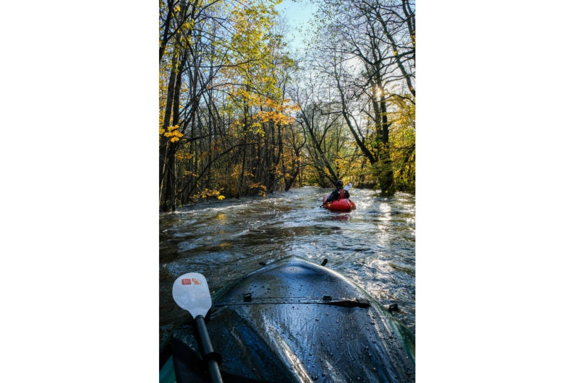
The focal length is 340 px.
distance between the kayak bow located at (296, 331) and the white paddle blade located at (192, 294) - 0.54 m
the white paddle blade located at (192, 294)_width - 0.21 m
